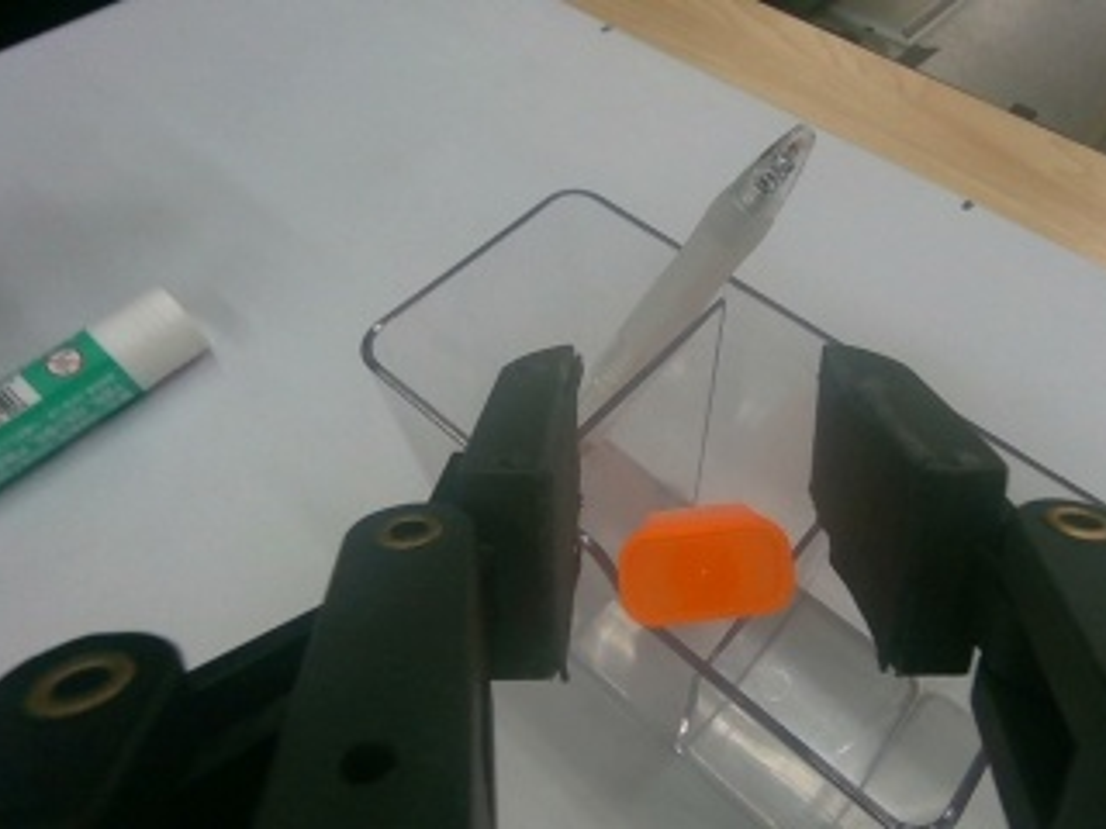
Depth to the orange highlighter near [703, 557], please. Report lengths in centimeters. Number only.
10.2
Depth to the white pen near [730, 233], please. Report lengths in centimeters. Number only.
13.7
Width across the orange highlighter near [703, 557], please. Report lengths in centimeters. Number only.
1.5
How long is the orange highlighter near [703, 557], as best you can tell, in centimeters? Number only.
2.3
